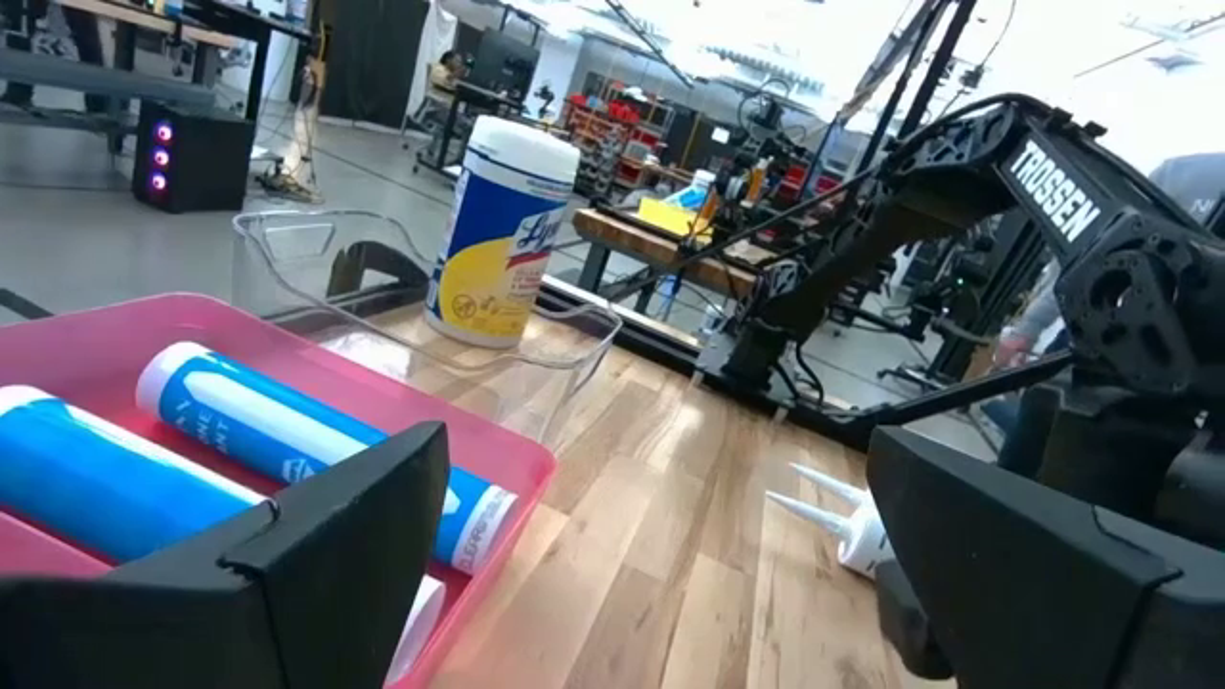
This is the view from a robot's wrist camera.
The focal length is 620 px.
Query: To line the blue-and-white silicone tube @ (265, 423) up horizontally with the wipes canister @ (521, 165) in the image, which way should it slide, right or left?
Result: right
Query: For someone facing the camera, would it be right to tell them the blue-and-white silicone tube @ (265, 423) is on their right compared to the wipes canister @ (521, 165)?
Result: yes
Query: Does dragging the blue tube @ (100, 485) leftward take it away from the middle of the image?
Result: yes
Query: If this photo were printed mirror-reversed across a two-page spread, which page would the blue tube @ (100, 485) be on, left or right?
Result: right
